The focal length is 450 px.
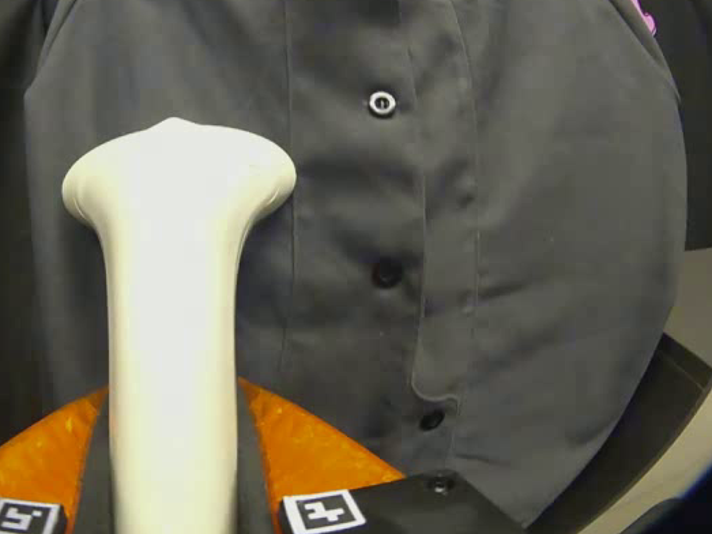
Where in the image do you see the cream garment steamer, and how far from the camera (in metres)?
(176, 350), 0.109 metres

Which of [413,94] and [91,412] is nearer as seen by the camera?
[91,412]

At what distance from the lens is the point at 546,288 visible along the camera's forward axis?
0.253 m

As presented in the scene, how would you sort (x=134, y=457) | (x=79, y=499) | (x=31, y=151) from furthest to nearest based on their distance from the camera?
(x=31, y=151), (x=134, y=457), (x=79, y=499)

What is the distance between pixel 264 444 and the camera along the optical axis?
0.109 metres

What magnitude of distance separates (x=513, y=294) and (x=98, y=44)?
30.3 cm

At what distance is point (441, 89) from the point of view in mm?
230

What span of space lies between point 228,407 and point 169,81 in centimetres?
20.6

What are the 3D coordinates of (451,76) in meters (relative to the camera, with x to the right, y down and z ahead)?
(0.062, -0.115, 0.229)

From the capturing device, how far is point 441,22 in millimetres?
224

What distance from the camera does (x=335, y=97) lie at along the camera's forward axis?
0.740 ft

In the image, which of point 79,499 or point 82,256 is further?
point 82,256

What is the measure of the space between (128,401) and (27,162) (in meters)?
0.207

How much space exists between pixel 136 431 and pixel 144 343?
0.028 m

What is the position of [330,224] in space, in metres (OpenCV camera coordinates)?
(-0.014, -0.026, 0.241)

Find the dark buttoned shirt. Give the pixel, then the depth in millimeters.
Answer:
(366,187), 236 millimeters

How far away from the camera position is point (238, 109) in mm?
223

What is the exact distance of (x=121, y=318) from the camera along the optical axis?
0.112 meters

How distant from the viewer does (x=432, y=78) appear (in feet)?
0.750
